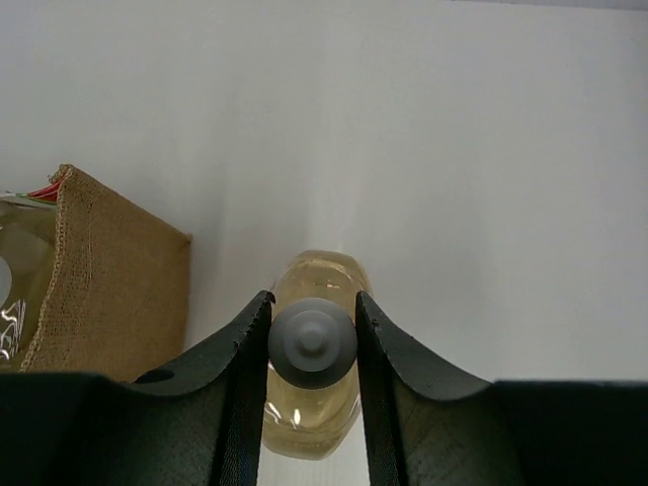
* **range to the spot at pixel (375, 196) (centimeters):** 34.4
* **range to the spot at pixel (150, 83) (centimeters):** 37.4
* **lens-to-spot at pixel (332, 420) distance (centimeters):** 15.9
* **distance camera to the spot at pixel (563, 68) (centimeters):** 37.4
